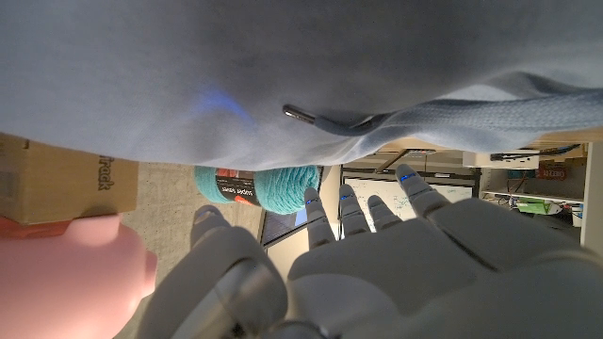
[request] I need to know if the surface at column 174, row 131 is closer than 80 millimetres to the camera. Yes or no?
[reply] No
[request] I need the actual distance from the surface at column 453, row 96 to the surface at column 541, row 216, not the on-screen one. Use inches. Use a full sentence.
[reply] The vector from the surface at column 453, row 96 to the surface at column 541, row 216 has a length of 83.2 inches.
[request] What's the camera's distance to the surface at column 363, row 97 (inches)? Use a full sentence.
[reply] From the viewpoint of this photo, the surface at column 363, row 97 is 3.5 inches away.
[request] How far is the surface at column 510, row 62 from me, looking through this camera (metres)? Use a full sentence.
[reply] The z-distance from the camera to the surface at column 510, row 62 is 0.064 metres.
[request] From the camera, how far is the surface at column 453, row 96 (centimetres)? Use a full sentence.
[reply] From the lens, the surface at column 453, row 96 is about 10.4 centimetres away.
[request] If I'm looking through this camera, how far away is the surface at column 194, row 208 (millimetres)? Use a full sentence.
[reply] The range from the camera to the surface at column 194, row 208 is 1399 millimetres.
